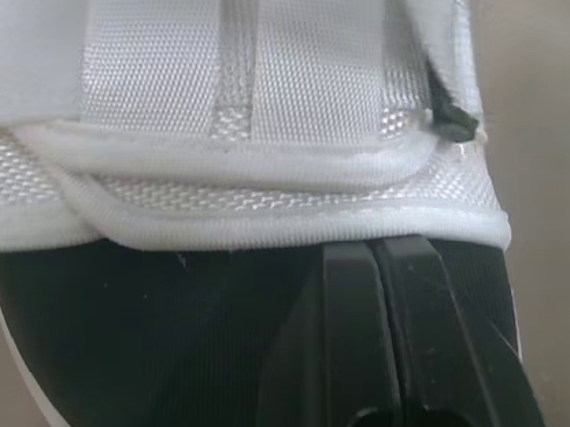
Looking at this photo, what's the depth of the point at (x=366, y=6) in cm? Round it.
Estimated at 9 cm.
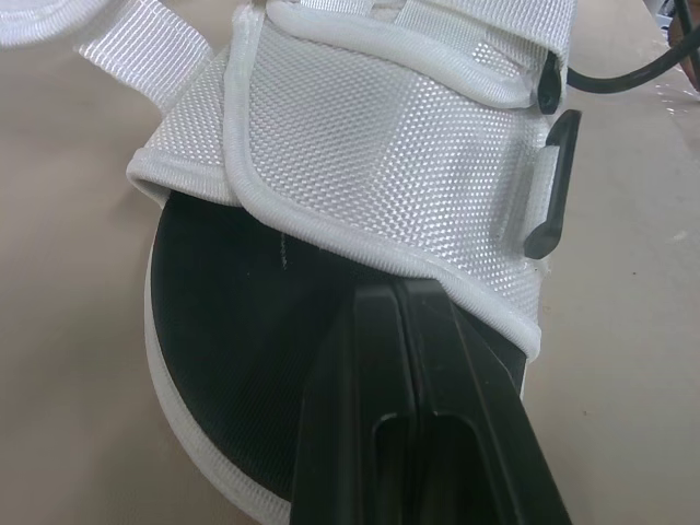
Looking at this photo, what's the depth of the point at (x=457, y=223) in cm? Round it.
Estimated at 10 cm.
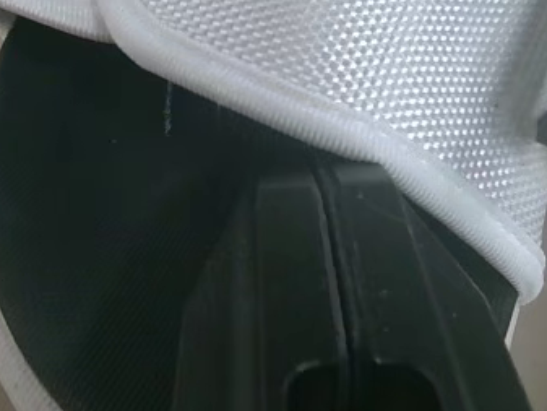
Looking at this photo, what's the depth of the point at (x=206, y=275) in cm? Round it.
Estimated at 7 cm.
